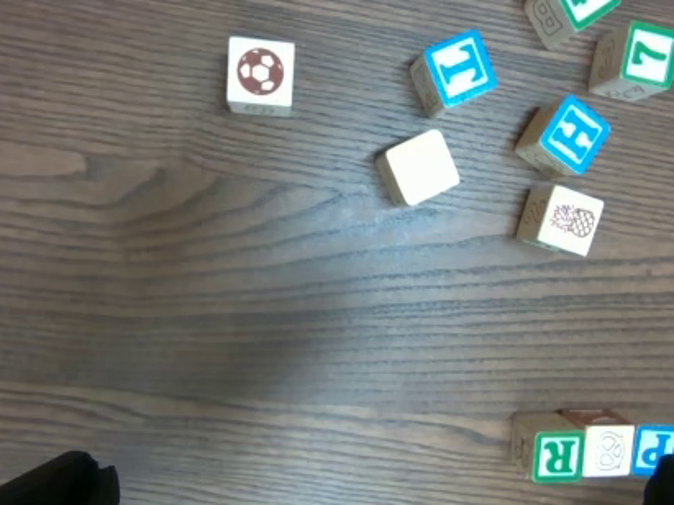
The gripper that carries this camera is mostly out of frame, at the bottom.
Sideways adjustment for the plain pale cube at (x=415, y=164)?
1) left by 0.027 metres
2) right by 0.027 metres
2

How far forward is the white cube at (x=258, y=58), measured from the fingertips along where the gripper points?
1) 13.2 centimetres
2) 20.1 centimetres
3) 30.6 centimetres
2

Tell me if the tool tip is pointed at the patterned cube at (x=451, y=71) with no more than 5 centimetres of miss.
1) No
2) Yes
1

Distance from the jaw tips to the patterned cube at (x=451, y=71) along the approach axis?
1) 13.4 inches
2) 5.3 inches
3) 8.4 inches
3

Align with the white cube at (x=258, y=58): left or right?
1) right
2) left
2

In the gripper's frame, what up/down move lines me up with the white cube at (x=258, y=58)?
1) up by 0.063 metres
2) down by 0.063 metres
1

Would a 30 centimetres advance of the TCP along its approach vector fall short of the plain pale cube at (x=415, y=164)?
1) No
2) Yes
1

